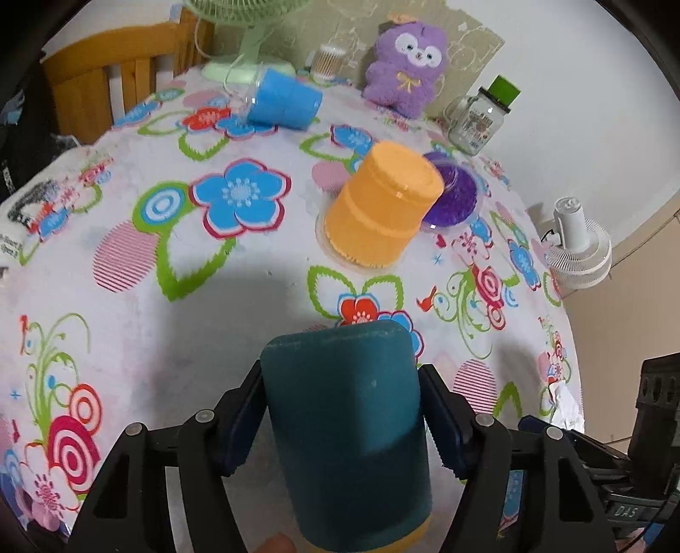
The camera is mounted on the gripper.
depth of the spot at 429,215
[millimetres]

255 mm

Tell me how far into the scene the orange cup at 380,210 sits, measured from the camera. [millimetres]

151 mm

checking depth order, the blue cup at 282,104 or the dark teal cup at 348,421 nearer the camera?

the dark teal cup

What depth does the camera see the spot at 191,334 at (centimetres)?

13.6 cm

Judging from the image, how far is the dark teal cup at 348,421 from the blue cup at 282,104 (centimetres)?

28.4 cm

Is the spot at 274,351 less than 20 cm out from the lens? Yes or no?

yes

